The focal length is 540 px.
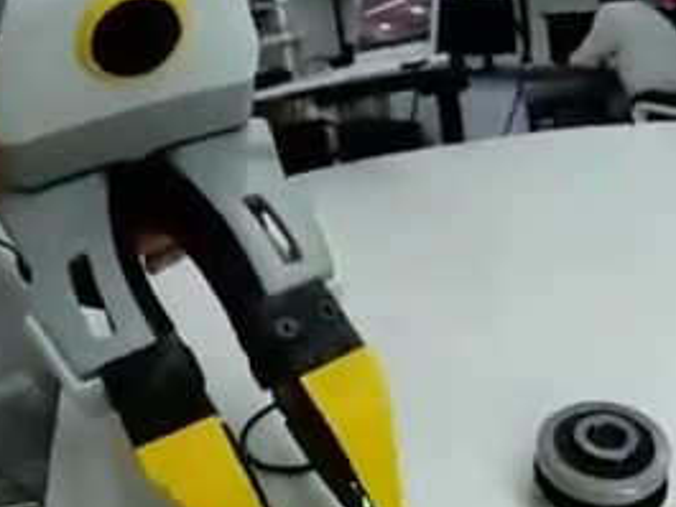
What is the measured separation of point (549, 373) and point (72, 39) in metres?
0.20

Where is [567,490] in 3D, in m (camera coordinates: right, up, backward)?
(0.062, -0.063, -0.126)

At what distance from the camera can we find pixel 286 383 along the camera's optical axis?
4.95 inches

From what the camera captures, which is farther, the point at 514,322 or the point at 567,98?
the point at 567,98

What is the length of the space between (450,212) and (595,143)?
1.146 feet

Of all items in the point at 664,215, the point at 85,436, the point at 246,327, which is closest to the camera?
the point at 246,327

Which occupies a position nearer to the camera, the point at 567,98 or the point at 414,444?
the point at 414,444

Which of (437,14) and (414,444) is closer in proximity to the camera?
(414,444)

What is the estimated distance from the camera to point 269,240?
142mm

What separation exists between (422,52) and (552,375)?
58.0 centimetres

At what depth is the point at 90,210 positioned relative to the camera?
0.14 m

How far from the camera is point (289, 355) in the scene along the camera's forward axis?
125mm

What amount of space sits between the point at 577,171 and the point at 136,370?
1.606ft

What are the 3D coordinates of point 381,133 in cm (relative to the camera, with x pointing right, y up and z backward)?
(21.0, 59.7, -262.2)

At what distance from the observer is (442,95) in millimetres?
800

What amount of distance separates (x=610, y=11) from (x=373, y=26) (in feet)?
5.03

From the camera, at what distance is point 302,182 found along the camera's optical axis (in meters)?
0.58

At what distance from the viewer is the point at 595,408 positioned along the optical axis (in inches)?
5.89

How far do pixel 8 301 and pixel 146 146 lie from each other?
0.20 meters

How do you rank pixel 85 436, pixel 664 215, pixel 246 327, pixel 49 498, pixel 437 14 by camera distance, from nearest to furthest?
pixel 246 327, pixel 49 498, pixel 85 436, pixel 664 215, pixel 437 14

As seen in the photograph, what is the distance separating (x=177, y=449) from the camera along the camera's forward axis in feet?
0.35

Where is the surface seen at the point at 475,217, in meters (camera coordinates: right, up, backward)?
(0.102, 0.028, -0.393)

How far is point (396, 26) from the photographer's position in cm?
76.2
